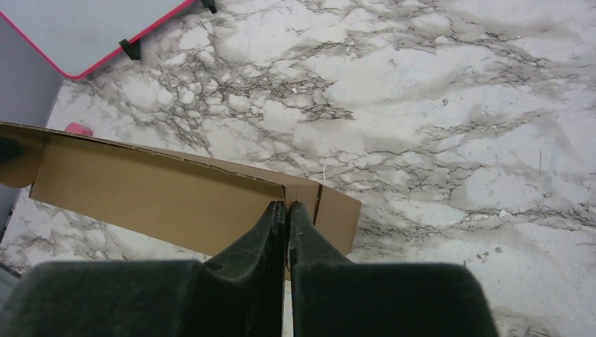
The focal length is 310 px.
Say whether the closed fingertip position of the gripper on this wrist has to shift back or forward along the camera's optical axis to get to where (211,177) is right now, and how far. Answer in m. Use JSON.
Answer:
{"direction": "forward", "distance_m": 0.055}

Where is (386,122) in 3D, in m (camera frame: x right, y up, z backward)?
(0.103, 0.057, -0.361)

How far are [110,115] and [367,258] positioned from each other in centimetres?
46.7

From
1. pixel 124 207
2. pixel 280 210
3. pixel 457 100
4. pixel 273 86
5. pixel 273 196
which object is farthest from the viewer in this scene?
pixel 273 86

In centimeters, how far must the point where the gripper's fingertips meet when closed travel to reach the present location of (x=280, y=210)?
2.2

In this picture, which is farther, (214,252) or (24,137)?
(24,137)

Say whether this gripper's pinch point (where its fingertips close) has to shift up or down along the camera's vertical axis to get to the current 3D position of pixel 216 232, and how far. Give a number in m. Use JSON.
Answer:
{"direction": "down", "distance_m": 0.022}

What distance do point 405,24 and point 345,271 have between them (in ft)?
1.351

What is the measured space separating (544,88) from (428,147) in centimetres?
12.9

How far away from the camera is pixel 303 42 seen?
1.363ft

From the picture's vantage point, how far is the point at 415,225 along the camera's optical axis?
13.06 inches

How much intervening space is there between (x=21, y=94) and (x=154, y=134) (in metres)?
0.309

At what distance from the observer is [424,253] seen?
0.324 meters

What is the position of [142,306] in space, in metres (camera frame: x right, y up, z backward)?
(-0.016, -0.014, -0.030)

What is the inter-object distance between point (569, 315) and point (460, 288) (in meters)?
0.359

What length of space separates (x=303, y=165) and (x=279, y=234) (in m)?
0.281

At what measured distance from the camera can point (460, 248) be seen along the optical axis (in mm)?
314

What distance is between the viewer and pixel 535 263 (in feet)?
0.957

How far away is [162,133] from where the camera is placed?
0.464m

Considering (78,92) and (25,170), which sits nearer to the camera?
(25,170)

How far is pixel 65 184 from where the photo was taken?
251mm

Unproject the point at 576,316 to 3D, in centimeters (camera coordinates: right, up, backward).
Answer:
(25.2, -13.4, -27.6)

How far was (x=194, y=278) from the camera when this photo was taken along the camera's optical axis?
0.106ft

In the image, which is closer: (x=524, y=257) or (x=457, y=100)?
(x=524, y=257)

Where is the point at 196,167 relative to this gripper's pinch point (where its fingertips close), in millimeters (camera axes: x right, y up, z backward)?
(-66, 21, -60)

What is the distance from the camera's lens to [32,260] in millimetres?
505

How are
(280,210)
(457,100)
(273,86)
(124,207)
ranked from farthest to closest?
(273,86), (457,100), (124,207), (280,210)
